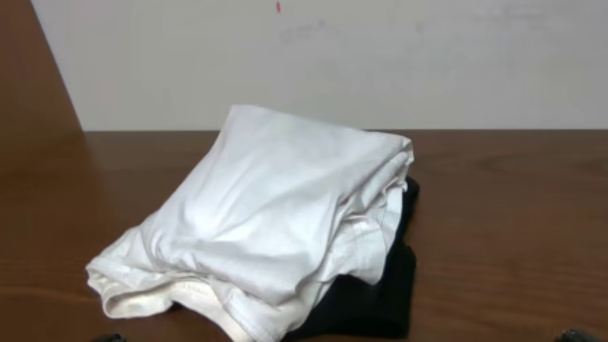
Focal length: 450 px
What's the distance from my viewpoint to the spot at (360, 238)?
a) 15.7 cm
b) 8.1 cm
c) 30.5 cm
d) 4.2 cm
c

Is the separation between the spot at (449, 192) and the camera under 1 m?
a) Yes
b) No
a

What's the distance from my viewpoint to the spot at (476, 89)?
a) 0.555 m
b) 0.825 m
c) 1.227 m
a

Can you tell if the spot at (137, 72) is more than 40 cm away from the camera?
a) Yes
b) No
a

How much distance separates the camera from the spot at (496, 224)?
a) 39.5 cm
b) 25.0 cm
a

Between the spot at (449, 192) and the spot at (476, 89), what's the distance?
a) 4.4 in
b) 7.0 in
b

